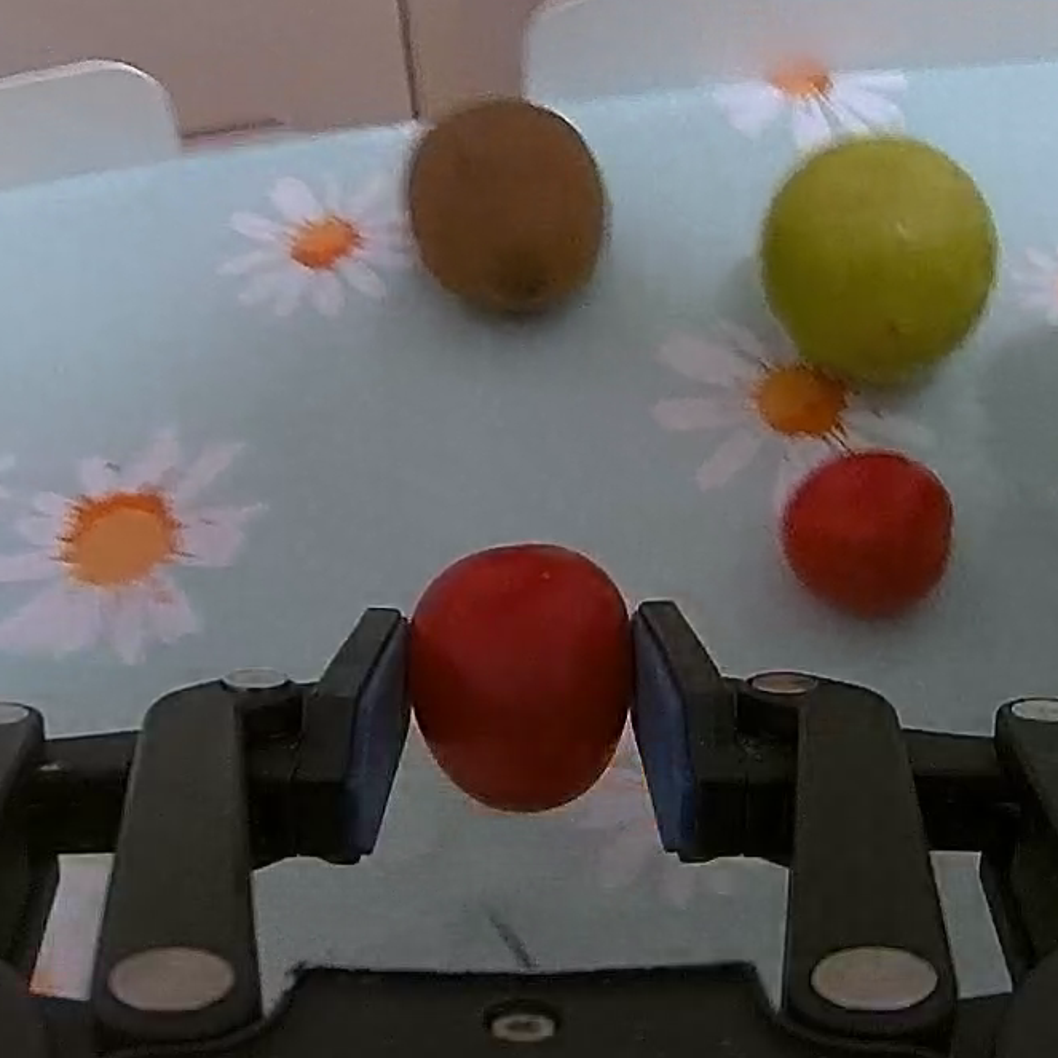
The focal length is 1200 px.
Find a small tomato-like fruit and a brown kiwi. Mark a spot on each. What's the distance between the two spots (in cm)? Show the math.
Small tomato-like fruit: at (521, 679), depth ≈ 13.4 cm
Brown kiwi: at (509, 205), depth ≈ 27.8 cm
Difference in the image plane ≈ 7.4 cm
Depth difference = 27.8 - 13.4 = 14.4 cm
Distance = √(difference in the image plane² + depth difference²) = √(7.4² + 14.4²) = 16.2 cm
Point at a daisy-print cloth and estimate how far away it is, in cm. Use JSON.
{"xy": [158, 348], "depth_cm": 29.1}
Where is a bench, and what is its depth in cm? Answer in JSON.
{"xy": [254, 380], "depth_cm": 28.3}
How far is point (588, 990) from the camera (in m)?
0.062
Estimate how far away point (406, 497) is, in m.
0.256
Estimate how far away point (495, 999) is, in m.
0.061
